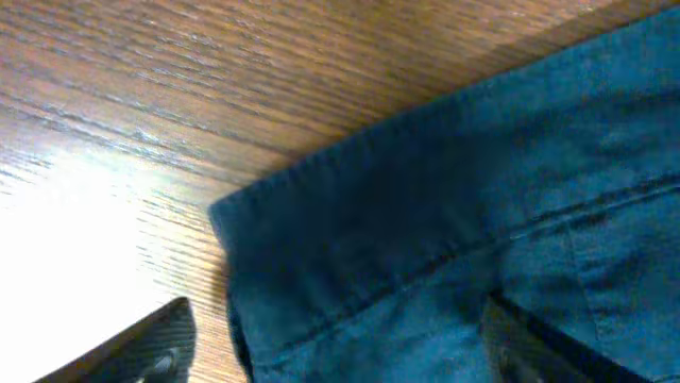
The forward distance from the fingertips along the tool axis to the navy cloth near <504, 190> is 0.6 cm.
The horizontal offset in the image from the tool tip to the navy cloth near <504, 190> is 4.1 cm to the right.
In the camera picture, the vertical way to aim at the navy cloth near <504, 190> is up.
